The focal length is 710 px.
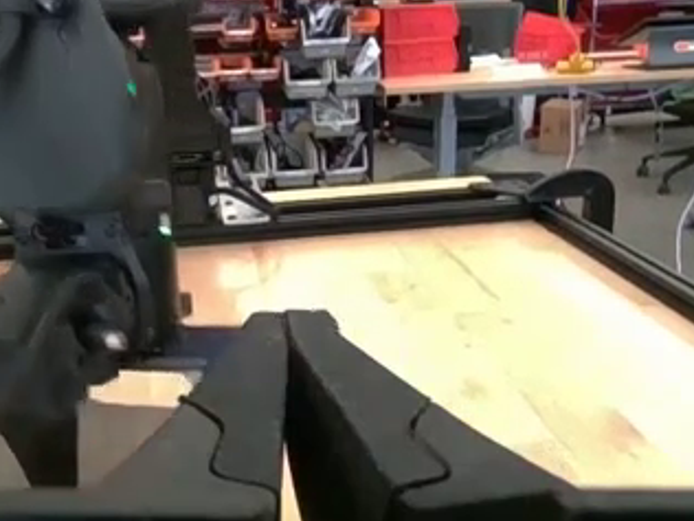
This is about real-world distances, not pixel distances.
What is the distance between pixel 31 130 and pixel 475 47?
2.294m

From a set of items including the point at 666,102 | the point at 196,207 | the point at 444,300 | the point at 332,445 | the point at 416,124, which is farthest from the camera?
the point at 666,102

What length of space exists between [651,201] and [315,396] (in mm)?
2897

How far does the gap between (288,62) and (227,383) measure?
1.808 meters

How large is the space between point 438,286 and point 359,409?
0.500 metres

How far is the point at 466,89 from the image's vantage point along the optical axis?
1934mm

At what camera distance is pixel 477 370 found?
0.460m

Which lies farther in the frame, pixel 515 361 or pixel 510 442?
pixel 515 361

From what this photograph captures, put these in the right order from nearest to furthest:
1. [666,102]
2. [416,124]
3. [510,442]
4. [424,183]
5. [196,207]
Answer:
[510,442], [196,207], [424,183], [416,124], [666,102]

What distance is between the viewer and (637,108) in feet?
11.336

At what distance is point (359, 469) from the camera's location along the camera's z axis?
70 millimetres

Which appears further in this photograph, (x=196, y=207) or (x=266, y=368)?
(x=196, y=207)

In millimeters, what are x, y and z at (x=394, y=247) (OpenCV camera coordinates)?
(38, -12, 652)

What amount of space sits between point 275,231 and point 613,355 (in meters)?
0.312

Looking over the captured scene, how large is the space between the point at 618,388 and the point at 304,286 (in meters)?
0.233

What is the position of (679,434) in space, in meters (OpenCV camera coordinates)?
(0.165, 0.087, 0.404)

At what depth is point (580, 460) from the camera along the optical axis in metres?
0.382

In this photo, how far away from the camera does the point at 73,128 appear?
190mm

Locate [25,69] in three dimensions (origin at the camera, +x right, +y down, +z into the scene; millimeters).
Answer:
(-90, -54, 187)

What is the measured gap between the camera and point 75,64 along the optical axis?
0.614ft

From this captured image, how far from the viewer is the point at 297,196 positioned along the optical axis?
754 millimetres

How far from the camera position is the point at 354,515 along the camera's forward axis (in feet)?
0.236

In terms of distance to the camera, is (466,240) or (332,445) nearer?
(332,445)
